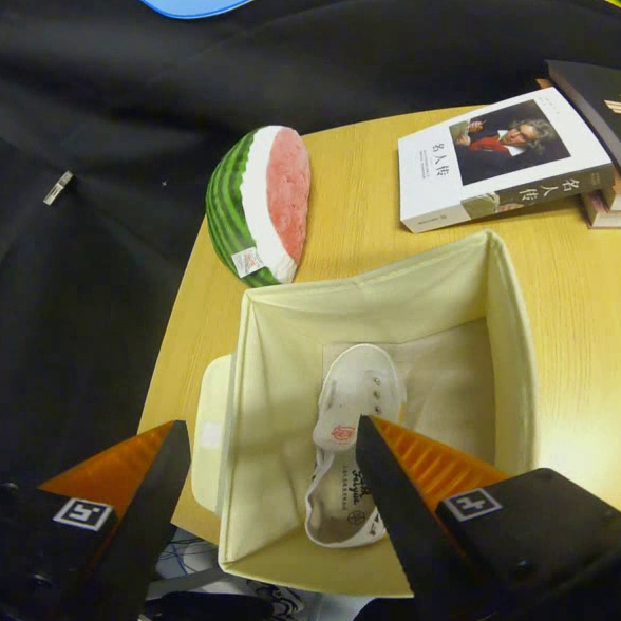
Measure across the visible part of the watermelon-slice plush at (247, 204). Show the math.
Actual span ≈ 14.5 cm
Edge pixels: (206, 201), (306, 209)
Apparent span = √((306 - 206)² + (209 - 201)²) = 100 px
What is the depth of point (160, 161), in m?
0.77
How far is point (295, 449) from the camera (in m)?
0.29
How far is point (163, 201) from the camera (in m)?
0.91
